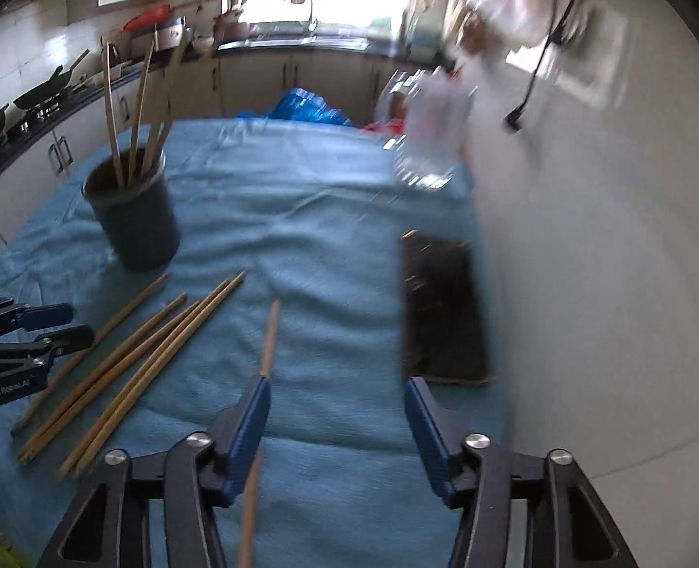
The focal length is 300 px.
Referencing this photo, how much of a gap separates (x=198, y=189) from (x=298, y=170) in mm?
135

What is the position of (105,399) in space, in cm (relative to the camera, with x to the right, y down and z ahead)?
(-19.3, 8.8, 16.4)

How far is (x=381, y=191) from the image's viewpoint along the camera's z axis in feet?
1.201

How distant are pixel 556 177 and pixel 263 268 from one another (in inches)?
16.80

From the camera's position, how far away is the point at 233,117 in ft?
4.285

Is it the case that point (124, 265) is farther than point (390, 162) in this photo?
No

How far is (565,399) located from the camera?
269 millimetres

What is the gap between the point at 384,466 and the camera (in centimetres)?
17.2

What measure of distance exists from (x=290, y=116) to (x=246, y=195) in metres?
0.576

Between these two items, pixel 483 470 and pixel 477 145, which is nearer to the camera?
pixel 483 470

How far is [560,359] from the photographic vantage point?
0.986 feet

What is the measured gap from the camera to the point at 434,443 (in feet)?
0.252

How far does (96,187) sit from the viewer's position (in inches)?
7.63

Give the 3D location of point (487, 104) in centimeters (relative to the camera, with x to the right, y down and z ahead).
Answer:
(37.2, -48.7, 63.5)

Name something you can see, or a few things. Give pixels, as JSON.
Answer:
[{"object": "dark countertop", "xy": [264, 45]}, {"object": "frying pan", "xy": [45, 90]}]

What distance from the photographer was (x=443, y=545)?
13.5cm

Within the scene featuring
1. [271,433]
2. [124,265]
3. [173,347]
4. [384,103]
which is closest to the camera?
[271,433]

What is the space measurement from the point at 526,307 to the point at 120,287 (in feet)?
1.754
